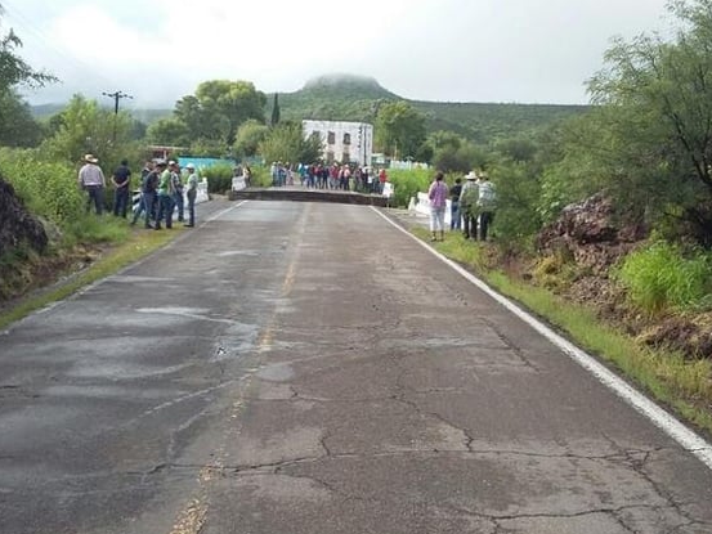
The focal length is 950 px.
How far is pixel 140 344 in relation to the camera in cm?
974

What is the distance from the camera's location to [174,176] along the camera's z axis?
25572mm

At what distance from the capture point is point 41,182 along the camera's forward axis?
20.0 metres

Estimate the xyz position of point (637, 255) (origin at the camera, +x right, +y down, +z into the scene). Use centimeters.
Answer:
(399, -16, 1326)

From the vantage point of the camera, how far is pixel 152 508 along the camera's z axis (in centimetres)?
506

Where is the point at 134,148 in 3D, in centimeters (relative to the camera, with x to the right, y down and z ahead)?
(-911, -488, 3933)

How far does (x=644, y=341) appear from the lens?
33.6 ft

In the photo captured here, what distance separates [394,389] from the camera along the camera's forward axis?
7854 mm

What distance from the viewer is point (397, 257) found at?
19.9m

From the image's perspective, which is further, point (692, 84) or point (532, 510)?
point (692, 84)

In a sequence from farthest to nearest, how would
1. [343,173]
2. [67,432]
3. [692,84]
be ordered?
[343,173] → [692,84] → [67,432]

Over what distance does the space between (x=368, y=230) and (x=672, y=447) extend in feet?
72.5

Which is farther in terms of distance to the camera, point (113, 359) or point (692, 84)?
point (692, 84)

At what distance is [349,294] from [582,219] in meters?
4.77

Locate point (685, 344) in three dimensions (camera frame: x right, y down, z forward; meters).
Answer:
(3.44, 0.81, 9.76)

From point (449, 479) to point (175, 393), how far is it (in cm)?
289

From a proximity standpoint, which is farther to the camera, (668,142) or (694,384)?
(668,142)

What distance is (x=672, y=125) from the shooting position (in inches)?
483

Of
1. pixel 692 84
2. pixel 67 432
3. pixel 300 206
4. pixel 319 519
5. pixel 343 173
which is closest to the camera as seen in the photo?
pixel 319 519

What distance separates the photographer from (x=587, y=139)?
44.6ft

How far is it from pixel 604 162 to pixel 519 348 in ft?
14.2

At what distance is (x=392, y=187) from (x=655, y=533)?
49.1m

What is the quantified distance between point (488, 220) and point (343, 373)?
48.3ft
